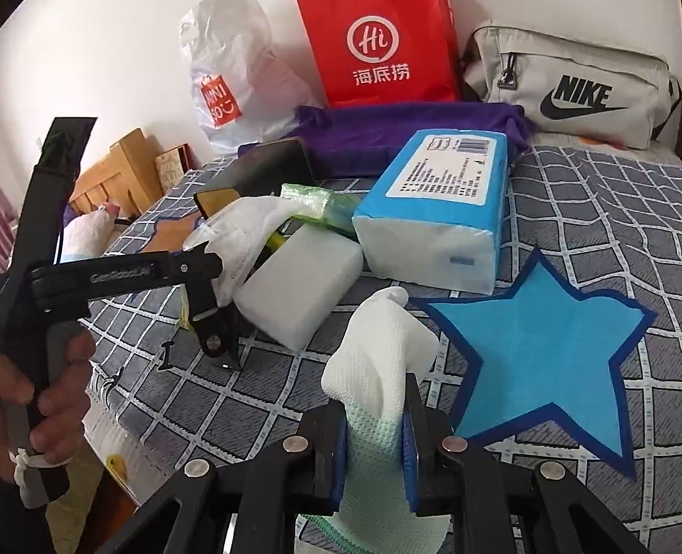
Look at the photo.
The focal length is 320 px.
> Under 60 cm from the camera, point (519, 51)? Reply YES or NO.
YES
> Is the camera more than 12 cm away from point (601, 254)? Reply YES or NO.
YES
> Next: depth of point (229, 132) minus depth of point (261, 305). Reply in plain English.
Point (229, 132) is more remote from the camera than point (261, 305) by 36 cm.
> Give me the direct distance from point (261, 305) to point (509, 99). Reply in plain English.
The real-world distance between point (261, 305) and point (509, 99) is approximately 45 cm.
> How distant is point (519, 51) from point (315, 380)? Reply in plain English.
In the real scene, point (315, 380) and point (519, 51) are separated by 50 cm, point to point.
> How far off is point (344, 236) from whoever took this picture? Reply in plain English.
Looking through the camera, point (344, 236) is about 23 cm away.
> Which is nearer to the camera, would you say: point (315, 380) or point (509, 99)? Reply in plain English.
Of point (315, 380) and point (509, 99), the lower depth value goes to point (315, 380).
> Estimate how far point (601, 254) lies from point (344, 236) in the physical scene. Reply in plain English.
Point (344, 236) and point (601, 254) sit about 19 cm from each other.
